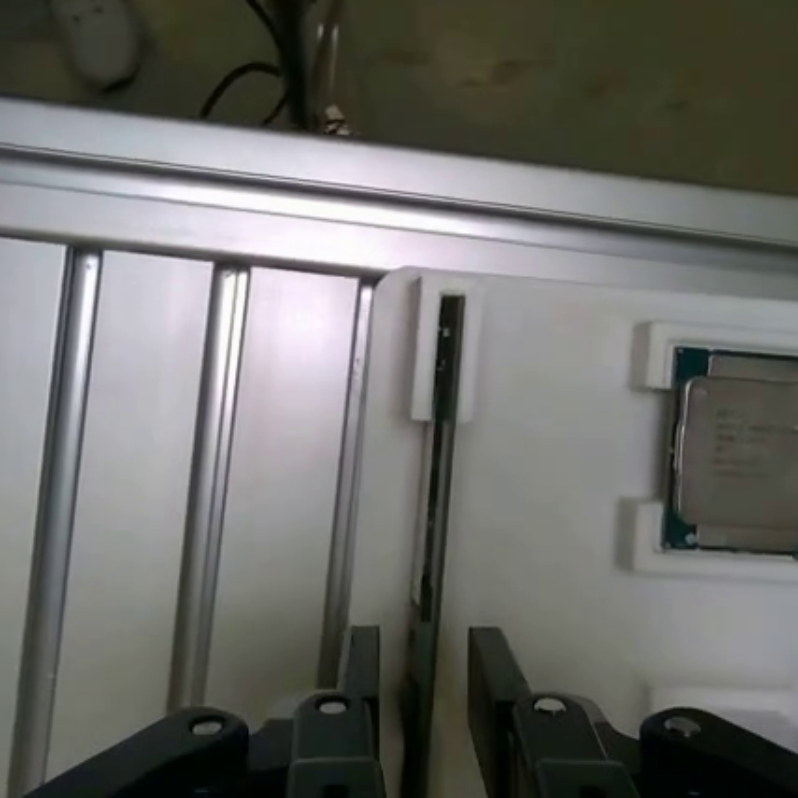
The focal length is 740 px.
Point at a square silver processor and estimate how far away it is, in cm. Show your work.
Position in the image: (757, 441)
Edges: (747, 551), (764, 379)
Size in the image = sqrt((764 - 747)^2 + (551 - 379)^2) = 173 px
Actual size ≈ 4.4 cm
Distance from the camera = focal length * actual size / size in the image = 740 * 4.4 / 173 = 18.8 cm
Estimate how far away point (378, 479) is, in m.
0.194
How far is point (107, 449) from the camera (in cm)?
19.7
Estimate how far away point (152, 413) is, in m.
0.198
